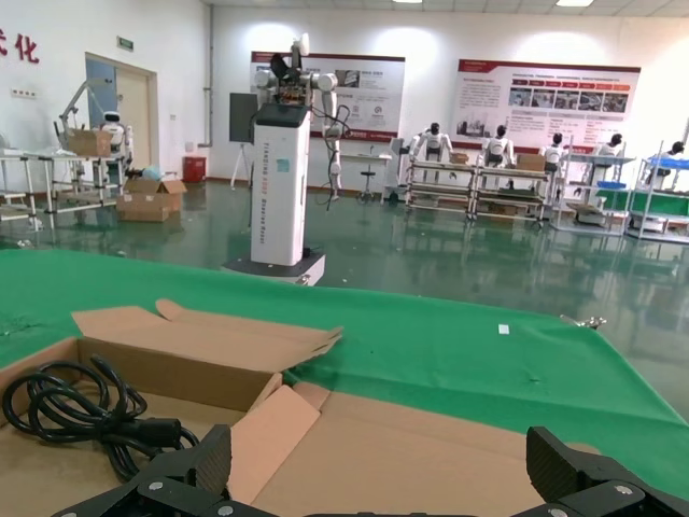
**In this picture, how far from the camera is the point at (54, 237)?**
3.97 m

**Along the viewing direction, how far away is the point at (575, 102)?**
5.93 m

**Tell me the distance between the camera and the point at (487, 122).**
6.22 m

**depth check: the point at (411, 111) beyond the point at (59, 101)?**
Yes

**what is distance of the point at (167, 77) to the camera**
6.29 m

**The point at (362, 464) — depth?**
0.37 m

